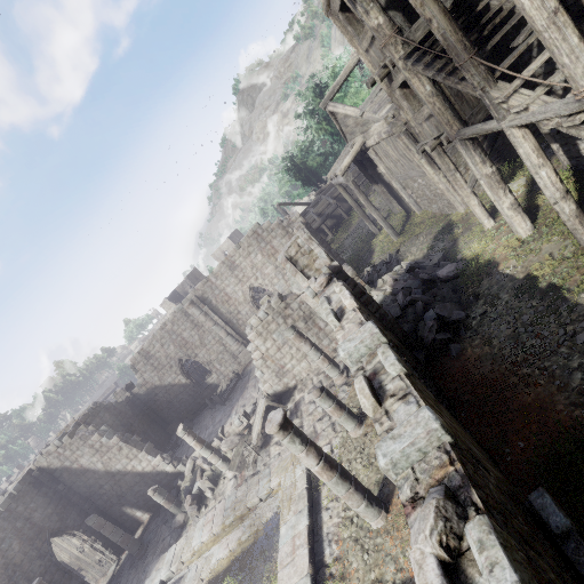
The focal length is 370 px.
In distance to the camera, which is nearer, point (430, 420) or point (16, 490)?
point (430, 420)

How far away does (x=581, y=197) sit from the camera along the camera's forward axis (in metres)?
10.9

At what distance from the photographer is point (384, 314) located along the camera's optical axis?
11719 mm

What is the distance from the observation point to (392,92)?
40.9ft

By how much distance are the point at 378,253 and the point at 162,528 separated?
19.9m

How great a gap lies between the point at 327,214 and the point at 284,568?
32.0 m

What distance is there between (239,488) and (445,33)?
53.1 ft

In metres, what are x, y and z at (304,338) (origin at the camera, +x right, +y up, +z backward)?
(0.49, -1.95, -15.06)

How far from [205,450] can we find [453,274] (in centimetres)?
1287

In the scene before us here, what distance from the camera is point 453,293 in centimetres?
1315

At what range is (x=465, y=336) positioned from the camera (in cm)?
1117

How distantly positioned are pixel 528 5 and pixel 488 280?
7.83m

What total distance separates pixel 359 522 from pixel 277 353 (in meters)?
9.69

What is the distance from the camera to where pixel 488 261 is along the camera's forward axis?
12794 millimetres

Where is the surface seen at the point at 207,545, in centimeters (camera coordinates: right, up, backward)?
(-332, -993, -1400)

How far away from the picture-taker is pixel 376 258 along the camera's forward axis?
77.2ft

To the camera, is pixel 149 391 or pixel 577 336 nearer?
pixel 577 336

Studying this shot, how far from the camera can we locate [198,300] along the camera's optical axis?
27.0m

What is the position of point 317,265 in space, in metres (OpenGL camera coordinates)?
(0.79, 0.83, -11.90)

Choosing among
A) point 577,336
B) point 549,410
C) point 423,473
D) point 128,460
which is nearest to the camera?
point 423,473

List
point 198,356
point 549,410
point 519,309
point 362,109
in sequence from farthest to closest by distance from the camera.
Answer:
point 198,356
point 362,109
point 519,309
point 549,410

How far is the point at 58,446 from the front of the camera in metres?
19.3

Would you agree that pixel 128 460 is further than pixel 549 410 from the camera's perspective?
Yes
